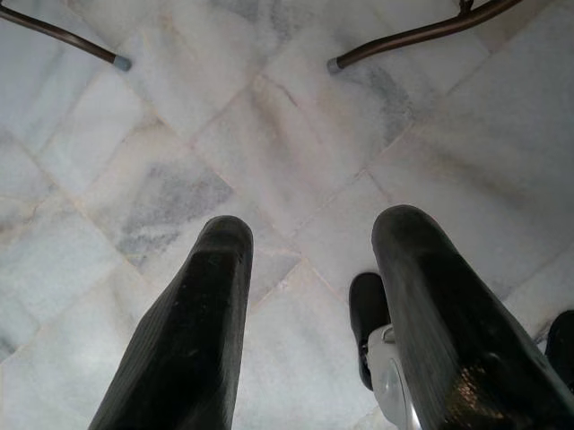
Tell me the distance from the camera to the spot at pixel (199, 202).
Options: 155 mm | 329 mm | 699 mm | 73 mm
699 mm
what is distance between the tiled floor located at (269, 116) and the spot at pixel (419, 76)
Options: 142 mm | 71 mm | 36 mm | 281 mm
281 mm
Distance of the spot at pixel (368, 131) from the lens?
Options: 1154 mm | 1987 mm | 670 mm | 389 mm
670 mm
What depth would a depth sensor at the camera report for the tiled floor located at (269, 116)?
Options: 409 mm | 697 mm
697 mm
